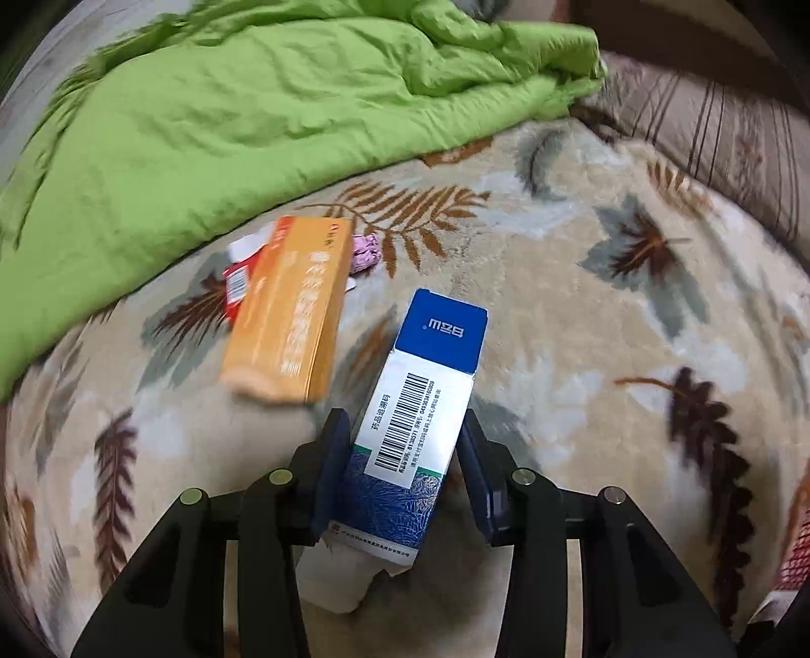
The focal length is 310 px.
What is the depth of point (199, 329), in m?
0.202
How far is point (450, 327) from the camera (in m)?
0.122
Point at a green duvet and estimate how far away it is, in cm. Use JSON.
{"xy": [232, 108], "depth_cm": 26.0}
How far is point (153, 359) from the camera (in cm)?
19.2
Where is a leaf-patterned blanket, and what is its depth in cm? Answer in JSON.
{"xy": [645, 355], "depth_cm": 14.1}
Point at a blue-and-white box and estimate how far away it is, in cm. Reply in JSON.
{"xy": [417, 405], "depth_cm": 10.9}
